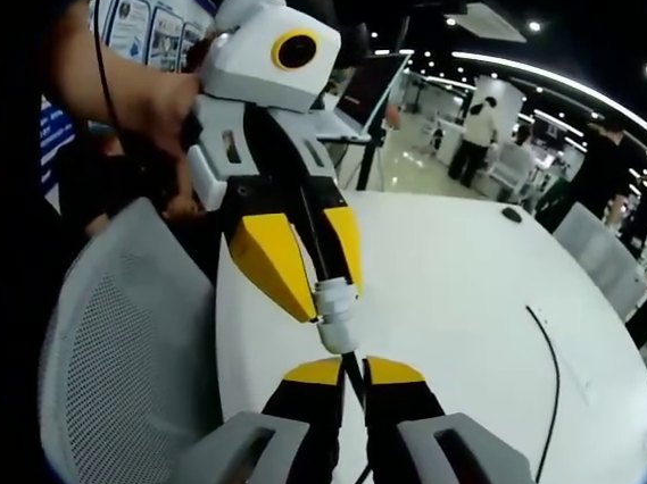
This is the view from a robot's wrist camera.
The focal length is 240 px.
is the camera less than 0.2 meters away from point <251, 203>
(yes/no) yes
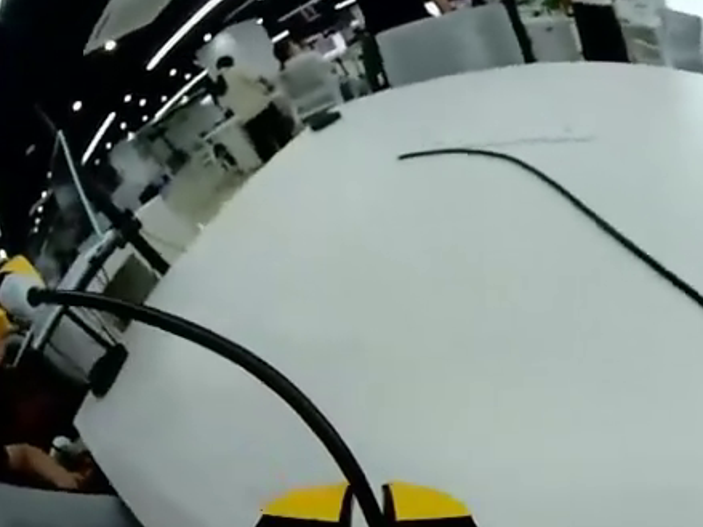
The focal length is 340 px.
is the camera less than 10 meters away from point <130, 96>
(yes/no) yes
